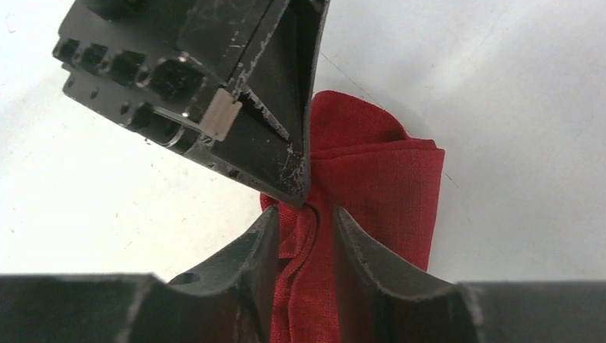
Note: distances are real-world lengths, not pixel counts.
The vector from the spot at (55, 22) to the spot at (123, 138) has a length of 101 mm.
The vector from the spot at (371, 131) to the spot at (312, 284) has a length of 90 mm.
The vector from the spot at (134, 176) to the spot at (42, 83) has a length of 94 mm.
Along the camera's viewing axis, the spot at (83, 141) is 213 mm out.
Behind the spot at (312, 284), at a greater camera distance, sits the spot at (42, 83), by 42 mm.
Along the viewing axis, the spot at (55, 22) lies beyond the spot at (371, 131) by 45 mm.
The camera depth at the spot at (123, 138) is 210 mm.
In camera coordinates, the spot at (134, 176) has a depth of 205 mm.
